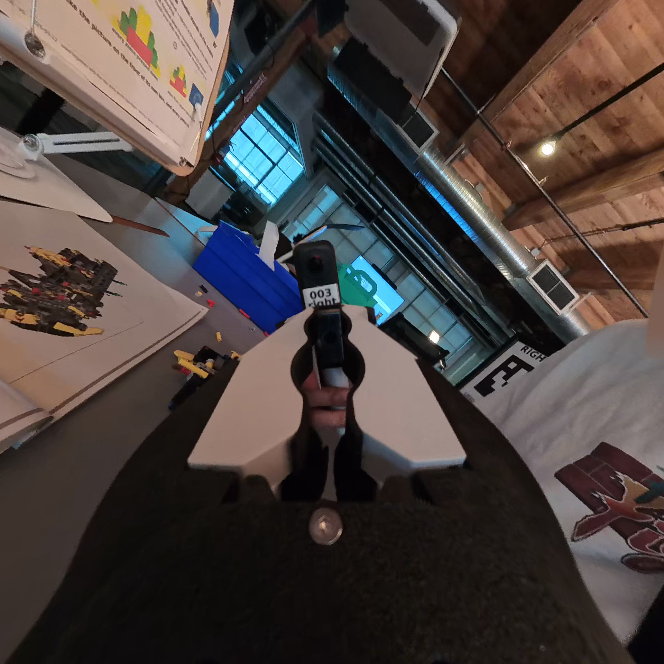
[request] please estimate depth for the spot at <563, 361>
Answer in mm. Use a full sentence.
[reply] From the viewpoint of this photo, the spot at <563, 361> is 325 mm away.
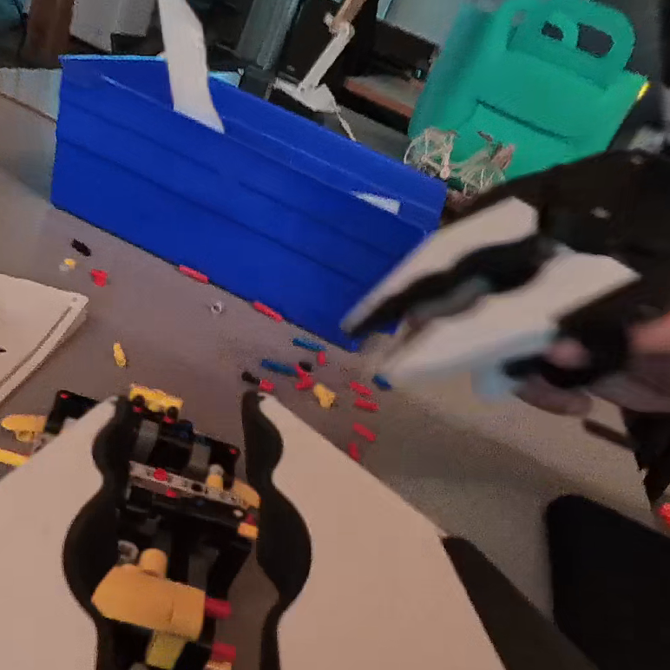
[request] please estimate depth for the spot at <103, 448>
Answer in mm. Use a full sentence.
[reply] From the viewpoint of this photo, the spot at <103, 448> is 108 mm away.
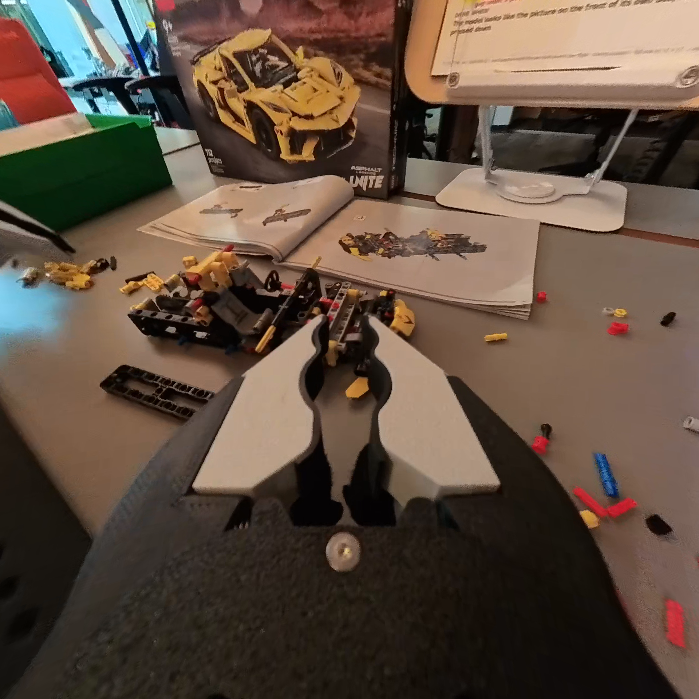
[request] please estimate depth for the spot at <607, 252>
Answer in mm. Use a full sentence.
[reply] From the viewpoint of this photo, the spot at <607, 252> is 312 mm away.
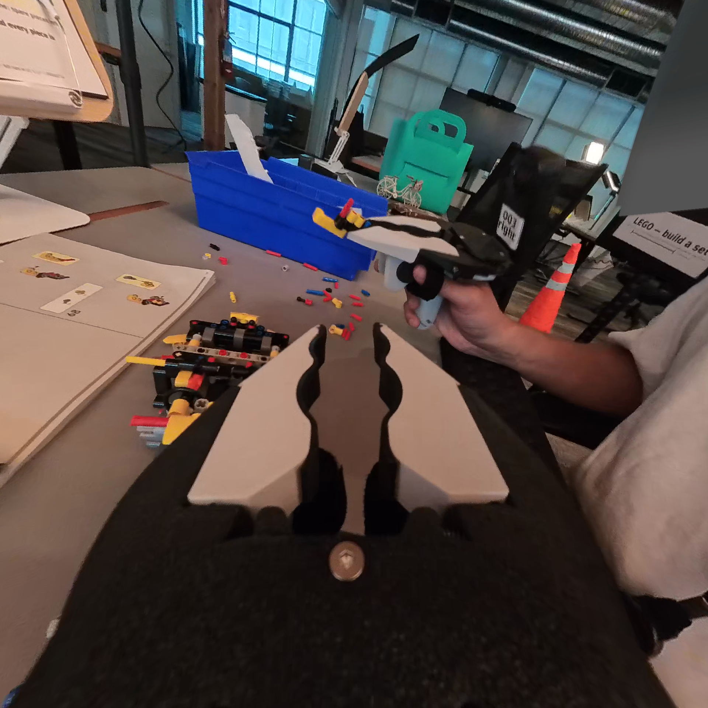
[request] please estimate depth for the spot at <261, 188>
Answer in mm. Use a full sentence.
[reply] From the viewpoint of this photo, the spot at <261, 188> is 420 mm away.
